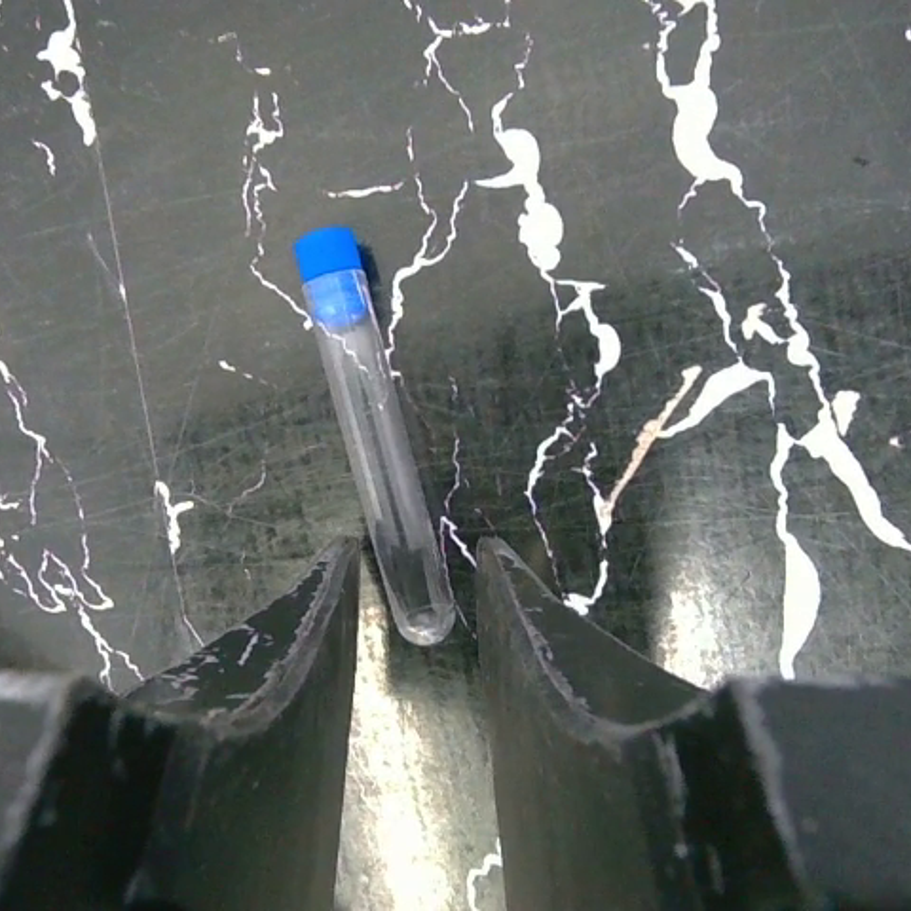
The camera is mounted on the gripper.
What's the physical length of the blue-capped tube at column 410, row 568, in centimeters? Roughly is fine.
Roughly 9 cm.
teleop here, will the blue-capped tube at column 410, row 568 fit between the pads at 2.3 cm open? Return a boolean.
True
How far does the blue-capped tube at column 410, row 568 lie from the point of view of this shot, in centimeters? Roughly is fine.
Approximately 15 cm.
